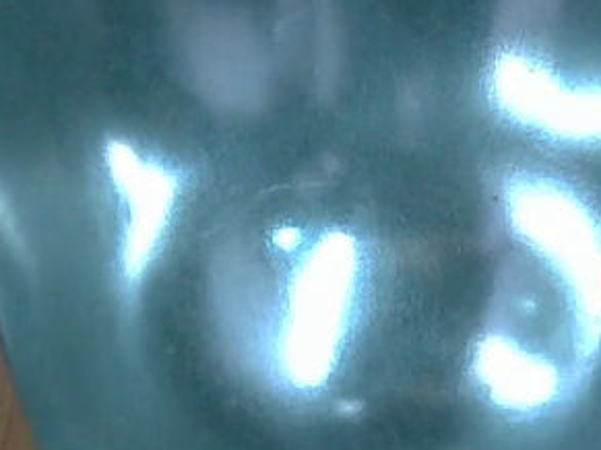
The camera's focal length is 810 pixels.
- lens-to-surface at column 323, row 190 distance: 0.086 m
- distance from camera to the surface at column 337, row 296: 0.084 m
- depth reading for the surface at column 575, row 180: 0.082 m
- true distance the surface at column 575, row 180 to the surface at column 337, row 296: 0.027 m
- distance from camera to the surface at column 170, row 354: 0.084 m
